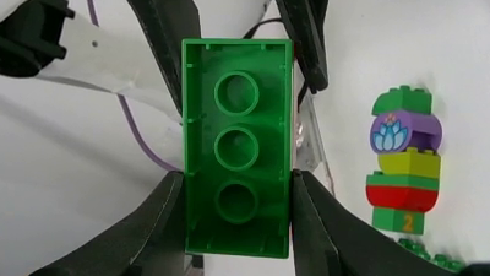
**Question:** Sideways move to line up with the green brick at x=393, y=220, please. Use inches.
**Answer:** right by 5.0 inches

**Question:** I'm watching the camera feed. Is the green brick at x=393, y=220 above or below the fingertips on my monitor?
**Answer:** below

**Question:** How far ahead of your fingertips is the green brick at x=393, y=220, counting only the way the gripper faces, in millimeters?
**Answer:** 114 millimeters

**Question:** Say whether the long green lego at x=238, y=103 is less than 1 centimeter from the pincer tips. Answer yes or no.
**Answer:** no

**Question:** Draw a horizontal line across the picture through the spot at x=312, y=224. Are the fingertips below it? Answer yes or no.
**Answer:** no

